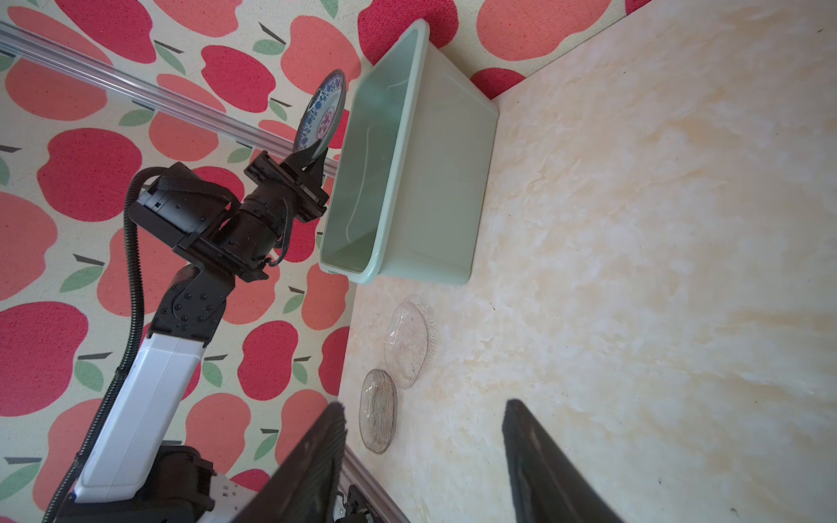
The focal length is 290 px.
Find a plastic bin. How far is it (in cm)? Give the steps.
Pixel: (405, 205)
Opposite edges: (392, 275), (433, 45)
Apparent span = √((433 − 392)² + (275 − 45)²) = 234 px
Real span ≈ 30.9 cm
Depth = focal length × real span ÷ apparent span = 290 × 30.9 ÷ 234 = 38.3 cm
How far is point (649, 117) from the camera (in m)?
0.32
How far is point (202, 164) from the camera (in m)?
0.72
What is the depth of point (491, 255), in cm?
46.7
